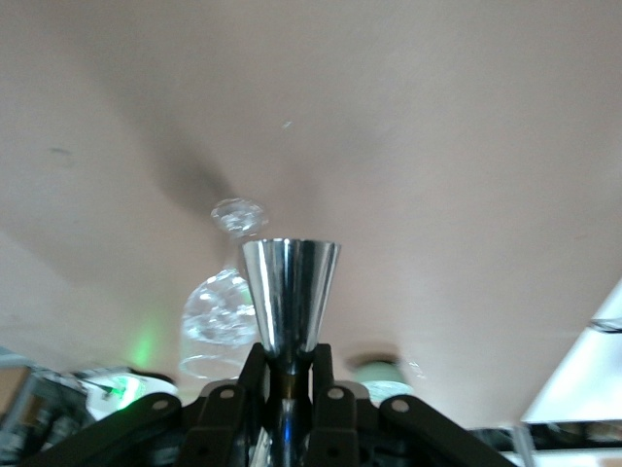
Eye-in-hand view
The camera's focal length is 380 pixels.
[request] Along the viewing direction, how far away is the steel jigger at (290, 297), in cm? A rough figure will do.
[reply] 13 centimeters
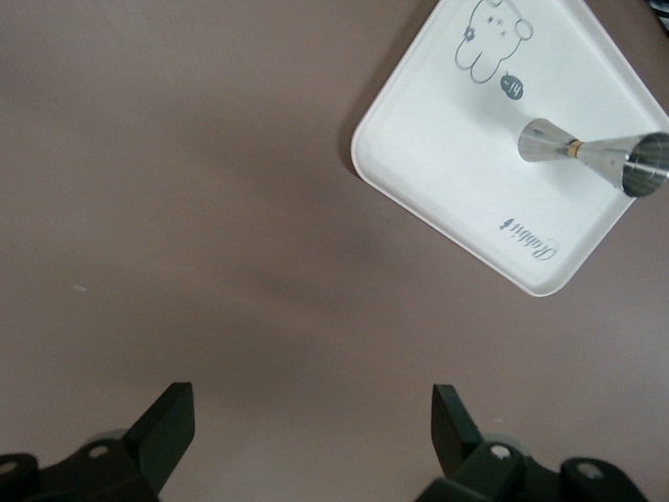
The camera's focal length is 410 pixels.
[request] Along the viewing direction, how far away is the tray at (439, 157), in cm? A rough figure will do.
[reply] 37 centimeters
